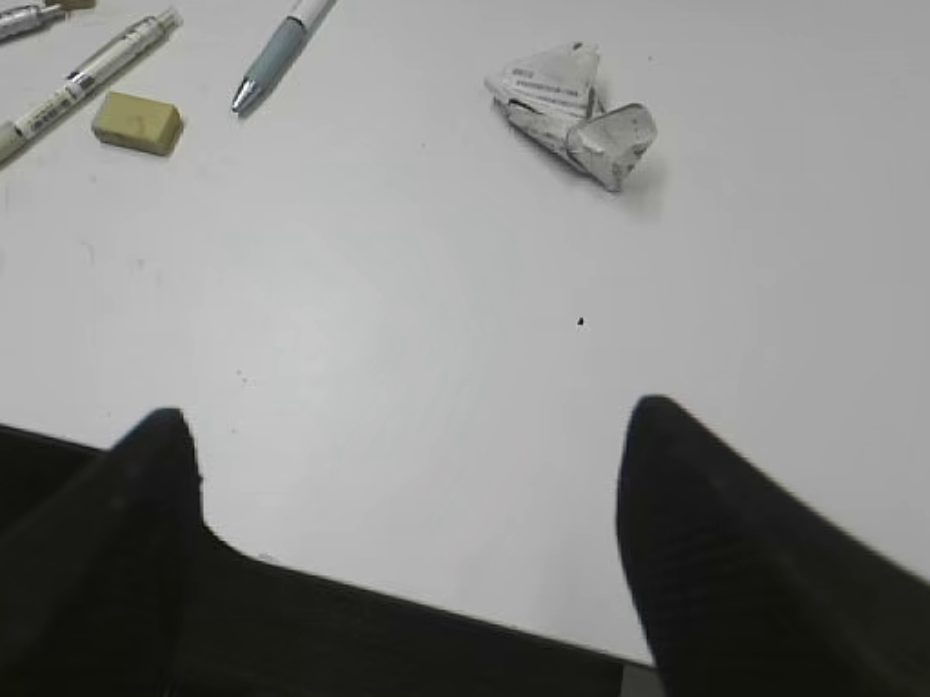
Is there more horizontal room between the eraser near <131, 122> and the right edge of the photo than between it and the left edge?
yes
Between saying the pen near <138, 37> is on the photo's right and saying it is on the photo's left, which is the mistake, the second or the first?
the first
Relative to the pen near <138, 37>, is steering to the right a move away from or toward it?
away from
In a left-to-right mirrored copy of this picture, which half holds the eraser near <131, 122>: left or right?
right
